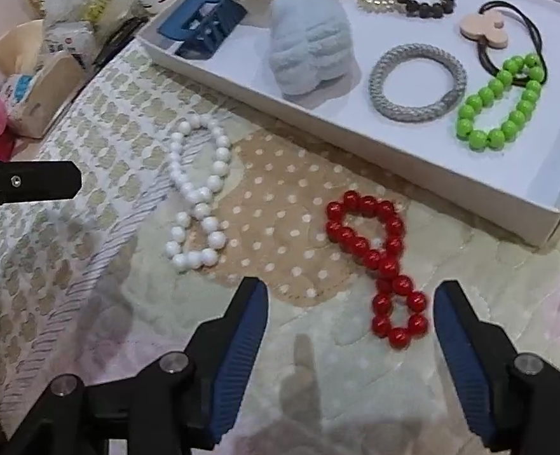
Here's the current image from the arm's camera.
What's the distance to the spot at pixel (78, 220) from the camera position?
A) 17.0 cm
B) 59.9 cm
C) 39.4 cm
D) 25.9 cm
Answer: D
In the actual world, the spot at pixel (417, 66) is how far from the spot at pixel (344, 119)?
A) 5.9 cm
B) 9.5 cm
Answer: A
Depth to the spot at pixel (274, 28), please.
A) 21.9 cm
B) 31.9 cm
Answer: A
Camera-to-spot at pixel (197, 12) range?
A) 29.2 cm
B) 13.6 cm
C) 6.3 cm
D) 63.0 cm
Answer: A
